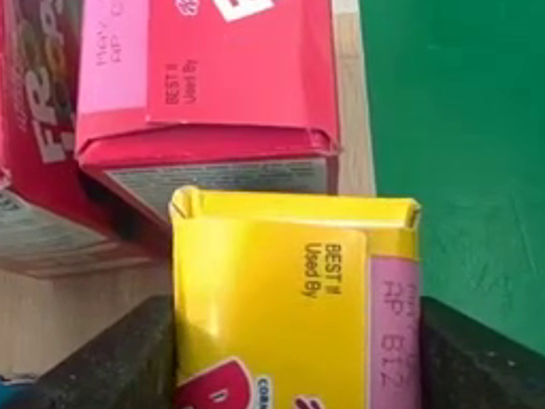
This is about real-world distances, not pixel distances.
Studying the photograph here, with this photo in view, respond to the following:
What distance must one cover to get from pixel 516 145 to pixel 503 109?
0.069 feet

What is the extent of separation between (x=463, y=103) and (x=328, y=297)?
30.9 centimetres

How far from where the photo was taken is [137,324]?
9.2cm

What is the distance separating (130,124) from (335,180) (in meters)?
0.04

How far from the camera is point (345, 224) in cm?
9.6

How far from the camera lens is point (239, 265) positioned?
0.314 feet

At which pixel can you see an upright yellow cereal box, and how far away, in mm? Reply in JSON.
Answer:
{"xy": [286, 390], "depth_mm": 93}

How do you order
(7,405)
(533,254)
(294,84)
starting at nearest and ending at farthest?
(7,405), (294,84), (533,254)

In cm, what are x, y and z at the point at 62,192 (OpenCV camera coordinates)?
(-4.1, -0.2, 13.3)

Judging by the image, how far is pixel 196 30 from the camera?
10.9cm

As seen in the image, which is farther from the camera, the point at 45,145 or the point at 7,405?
the point at 45,145

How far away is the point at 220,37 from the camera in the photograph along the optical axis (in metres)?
0.11

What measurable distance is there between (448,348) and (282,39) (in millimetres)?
53

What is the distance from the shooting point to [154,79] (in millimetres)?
107

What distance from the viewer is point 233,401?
0.09 metres

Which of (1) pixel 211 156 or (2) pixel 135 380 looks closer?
(2) pixel 135 380

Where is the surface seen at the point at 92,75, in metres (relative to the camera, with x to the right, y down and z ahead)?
(-0.029, -0.021, 0.109)

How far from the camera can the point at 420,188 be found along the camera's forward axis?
0.37 m
